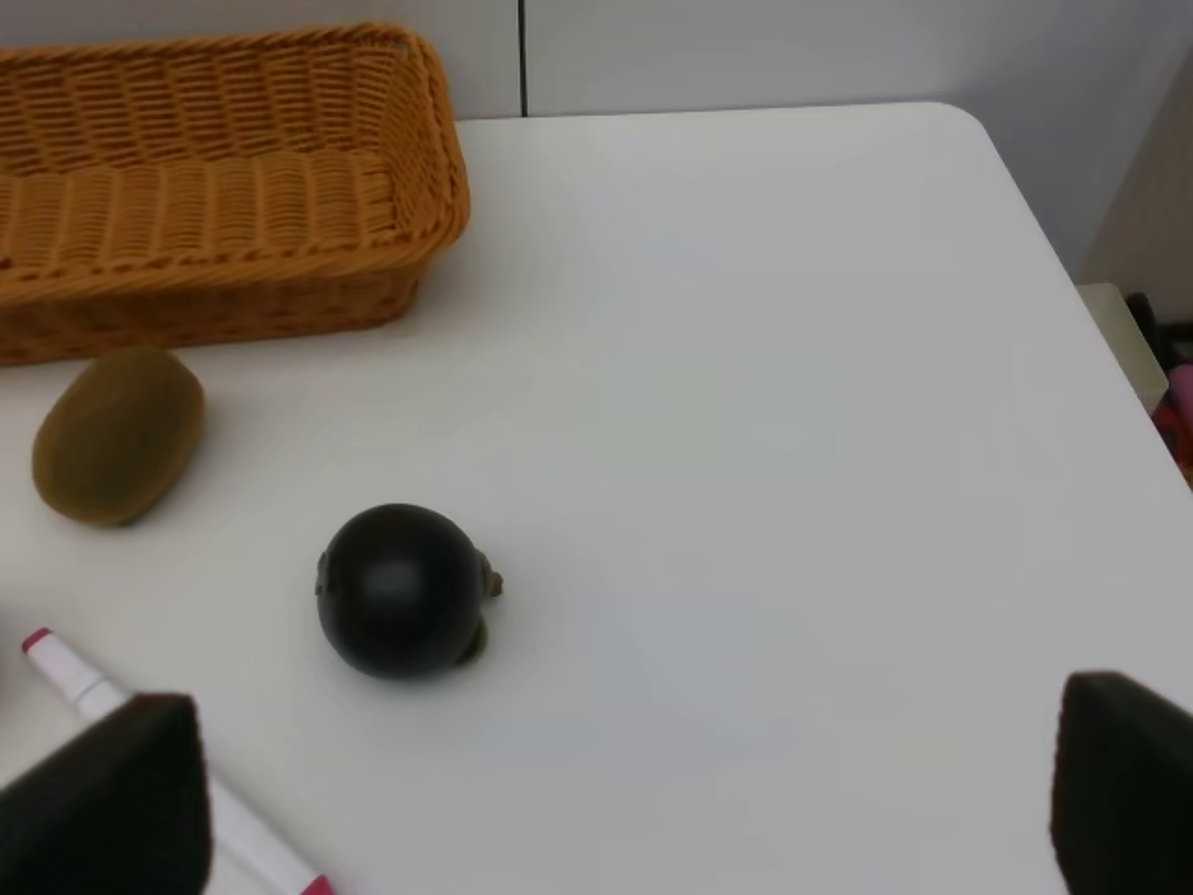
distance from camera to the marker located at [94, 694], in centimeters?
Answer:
Looks like 40.5 cm.
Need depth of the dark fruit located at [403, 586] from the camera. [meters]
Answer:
Roughly 0.386 m.
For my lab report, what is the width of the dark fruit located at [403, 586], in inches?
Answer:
My estimate is 2.8 in.
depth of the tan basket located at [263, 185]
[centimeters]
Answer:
The tan basket located at [263, 185] sits about 60.4 cm away.
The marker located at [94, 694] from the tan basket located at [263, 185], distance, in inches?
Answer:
Roughly 12.0 in.
